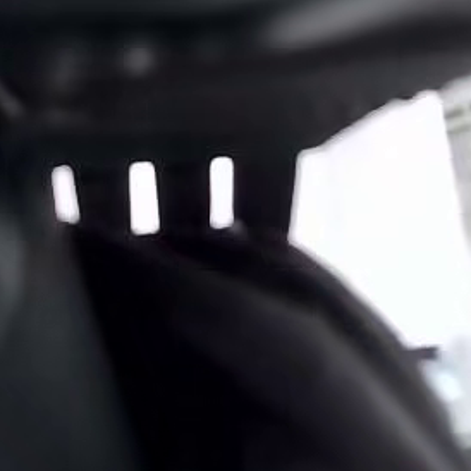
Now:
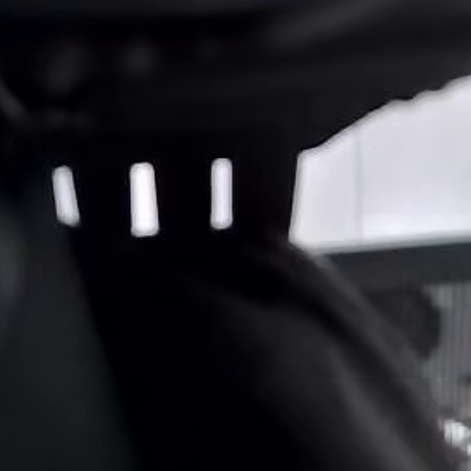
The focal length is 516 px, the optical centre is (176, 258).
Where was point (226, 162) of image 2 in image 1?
on the gripper
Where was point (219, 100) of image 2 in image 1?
on the gripper
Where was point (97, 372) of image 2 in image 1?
on the gripper
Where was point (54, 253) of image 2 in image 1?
on the gripper
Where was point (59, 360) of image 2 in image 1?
on the gripper
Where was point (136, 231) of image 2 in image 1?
on the gripper
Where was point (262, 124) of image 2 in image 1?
on the gripper
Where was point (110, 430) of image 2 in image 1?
on the gripper
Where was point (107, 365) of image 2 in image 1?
on the gripper
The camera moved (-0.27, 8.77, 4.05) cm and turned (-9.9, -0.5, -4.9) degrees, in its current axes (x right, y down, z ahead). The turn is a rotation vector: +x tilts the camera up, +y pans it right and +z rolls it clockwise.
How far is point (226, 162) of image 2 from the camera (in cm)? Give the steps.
In image 1: it moves with the camera, so can't triangulate
Depth ~ 7.8 cm
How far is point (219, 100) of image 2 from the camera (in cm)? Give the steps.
In image 1: it moves with the camera, so can't triangulate
Depth ~ 5.8 cm
